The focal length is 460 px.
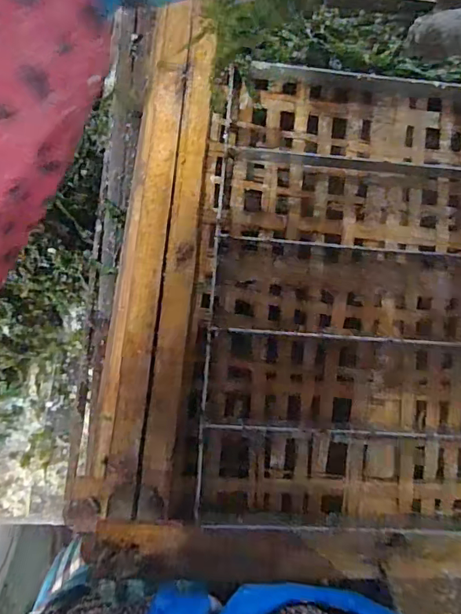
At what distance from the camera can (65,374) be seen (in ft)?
1.405

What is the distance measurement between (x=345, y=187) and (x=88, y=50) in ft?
0.681

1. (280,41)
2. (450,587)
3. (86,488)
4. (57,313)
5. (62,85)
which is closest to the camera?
(62,85)

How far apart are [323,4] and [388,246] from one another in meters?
0.174

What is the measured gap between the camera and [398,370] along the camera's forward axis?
31.3cm

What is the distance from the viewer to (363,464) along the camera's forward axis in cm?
31.5

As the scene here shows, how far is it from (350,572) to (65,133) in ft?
0.983

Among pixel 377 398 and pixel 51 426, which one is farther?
pixel 51 426

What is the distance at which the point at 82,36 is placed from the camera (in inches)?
5.54

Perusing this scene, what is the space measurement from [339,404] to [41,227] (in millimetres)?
265

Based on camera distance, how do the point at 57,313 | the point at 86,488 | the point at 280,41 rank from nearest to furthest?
the point at 280,41
the point at 86,488
the point at 57,313

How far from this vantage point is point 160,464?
0.301 meters

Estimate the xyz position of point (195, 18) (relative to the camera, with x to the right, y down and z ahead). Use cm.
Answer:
(-2.4, -19.3, 29.0)

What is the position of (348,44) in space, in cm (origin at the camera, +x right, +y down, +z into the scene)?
(8.1, -18.0, 29.1)

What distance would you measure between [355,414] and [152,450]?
13.4cm

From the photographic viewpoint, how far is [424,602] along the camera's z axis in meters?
1.252

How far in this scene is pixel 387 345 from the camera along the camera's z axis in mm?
311

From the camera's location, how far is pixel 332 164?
0.310 meters

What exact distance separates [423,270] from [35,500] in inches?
14.57

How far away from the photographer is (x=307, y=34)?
28.8 cm

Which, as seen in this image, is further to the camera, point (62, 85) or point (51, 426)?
point (51, 426)

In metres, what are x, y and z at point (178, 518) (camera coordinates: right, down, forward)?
(-0.032, 0.131, 0.312)

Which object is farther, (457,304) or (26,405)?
(26,405)
